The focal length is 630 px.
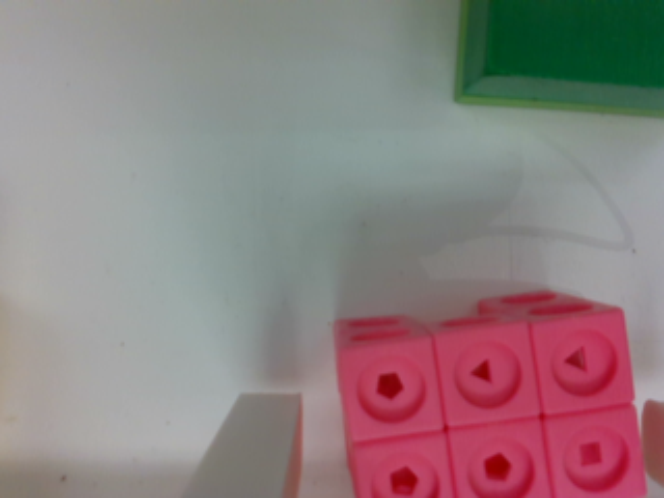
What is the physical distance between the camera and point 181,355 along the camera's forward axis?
5.80 inches

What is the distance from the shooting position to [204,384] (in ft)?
0.484

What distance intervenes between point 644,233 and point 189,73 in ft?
0.368

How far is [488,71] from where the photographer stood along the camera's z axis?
0.122 meters

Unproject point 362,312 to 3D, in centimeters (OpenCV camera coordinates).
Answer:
(0.7, 1.5, 14.9)

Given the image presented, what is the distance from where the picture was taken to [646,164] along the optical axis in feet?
0.495

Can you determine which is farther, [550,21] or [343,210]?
[343,210]

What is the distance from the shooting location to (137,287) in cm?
14.7

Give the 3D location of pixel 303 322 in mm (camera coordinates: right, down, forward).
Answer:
(-7, 17, 148)

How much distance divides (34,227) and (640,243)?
5.52 inches

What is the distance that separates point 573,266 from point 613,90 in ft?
0.140

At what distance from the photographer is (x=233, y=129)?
0.484 feet

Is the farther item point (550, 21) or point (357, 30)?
point (357, 30)

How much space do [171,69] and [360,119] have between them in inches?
1.76

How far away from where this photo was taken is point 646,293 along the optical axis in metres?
0.151

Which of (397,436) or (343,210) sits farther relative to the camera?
(343,210)

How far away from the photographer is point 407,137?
0.488 ft

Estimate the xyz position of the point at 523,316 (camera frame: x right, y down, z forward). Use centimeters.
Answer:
(3.6, 1.3, 12.0)

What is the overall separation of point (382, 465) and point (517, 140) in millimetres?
82

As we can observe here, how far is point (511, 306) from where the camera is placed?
0.448 feet

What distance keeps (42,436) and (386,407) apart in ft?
0.278
